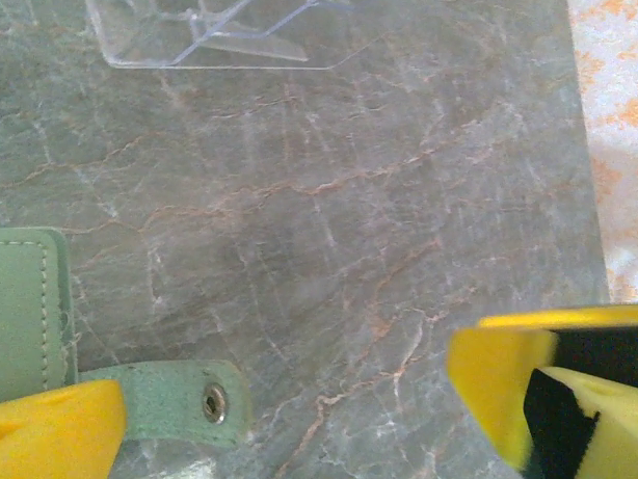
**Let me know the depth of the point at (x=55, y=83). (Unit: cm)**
12.1

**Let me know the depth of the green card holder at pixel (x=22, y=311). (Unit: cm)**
10.4

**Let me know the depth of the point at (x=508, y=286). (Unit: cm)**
28.2

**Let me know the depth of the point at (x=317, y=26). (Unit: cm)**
19.3

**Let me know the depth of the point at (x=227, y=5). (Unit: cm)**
16.2

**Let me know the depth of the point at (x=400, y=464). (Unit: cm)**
19.5

